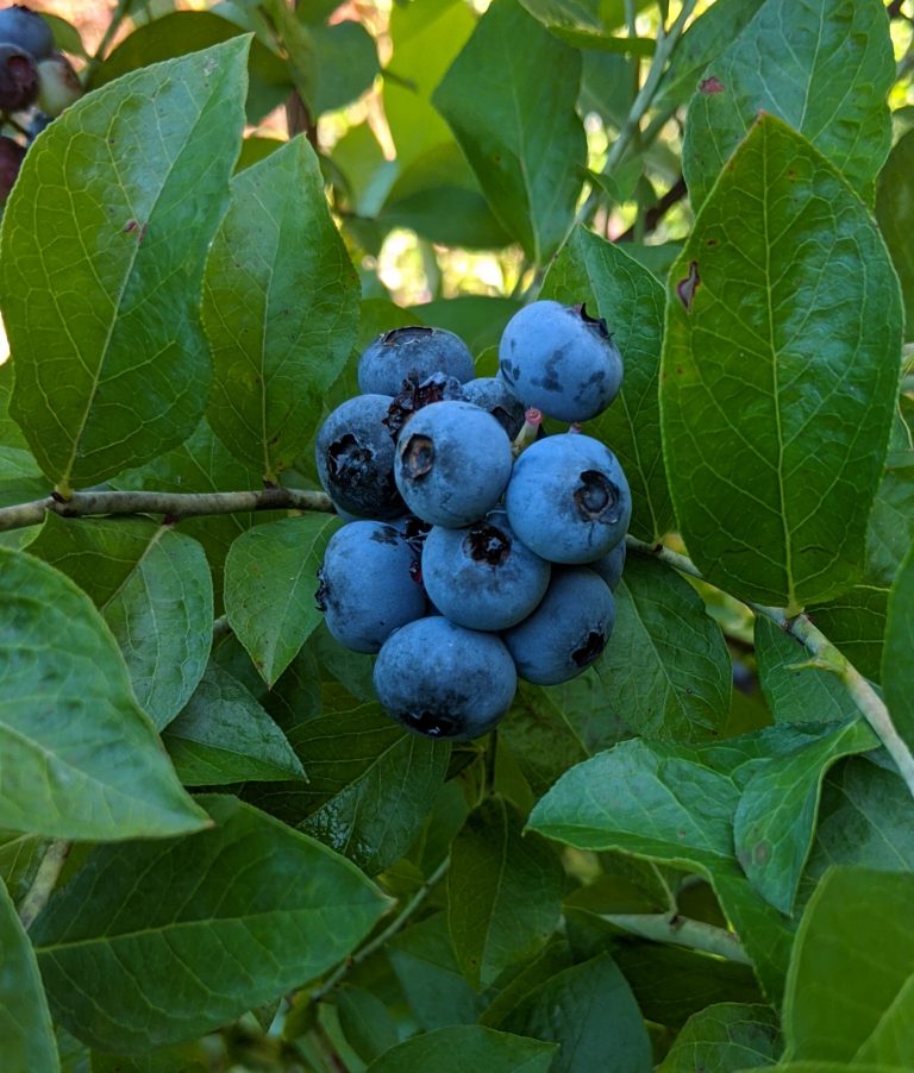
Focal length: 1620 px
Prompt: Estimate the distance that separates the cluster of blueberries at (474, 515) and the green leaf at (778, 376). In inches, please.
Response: 1.5in.

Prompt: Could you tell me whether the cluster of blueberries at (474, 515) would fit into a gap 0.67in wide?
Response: No.

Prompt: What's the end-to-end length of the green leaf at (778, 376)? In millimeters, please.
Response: 54mm.

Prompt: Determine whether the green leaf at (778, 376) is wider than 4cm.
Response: No.

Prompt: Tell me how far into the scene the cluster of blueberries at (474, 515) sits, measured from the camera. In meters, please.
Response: 0.179m.

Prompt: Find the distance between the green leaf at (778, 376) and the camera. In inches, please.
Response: 7.2in.

